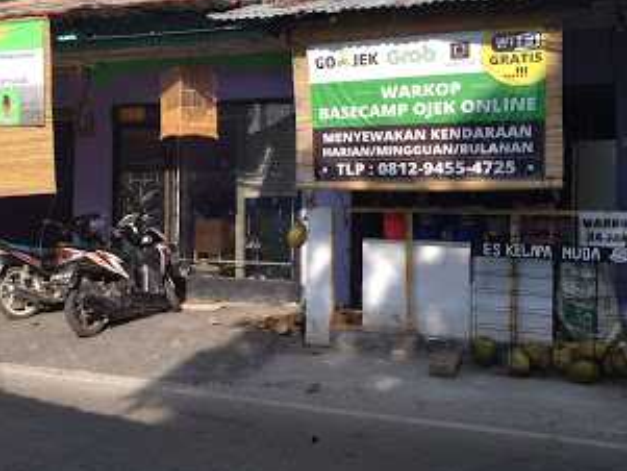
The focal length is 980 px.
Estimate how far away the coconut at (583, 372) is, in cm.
787.5
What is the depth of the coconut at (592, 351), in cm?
800.0
